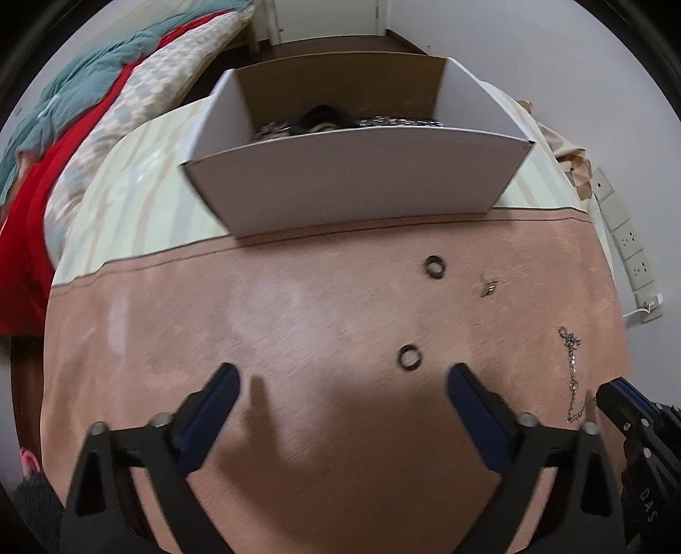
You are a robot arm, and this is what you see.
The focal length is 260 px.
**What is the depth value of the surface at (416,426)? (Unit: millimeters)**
about 116 mm

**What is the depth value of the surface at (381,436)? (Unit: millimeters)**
about 115 mm

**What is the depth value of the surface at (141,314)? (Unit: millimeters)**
about 139 mm

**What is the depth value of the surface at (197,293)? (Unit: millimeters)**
about 144 mm

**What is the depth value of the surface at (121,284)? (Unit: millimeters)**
about 147 mm

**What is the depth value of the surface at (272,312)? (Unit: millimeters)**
about 139 mm

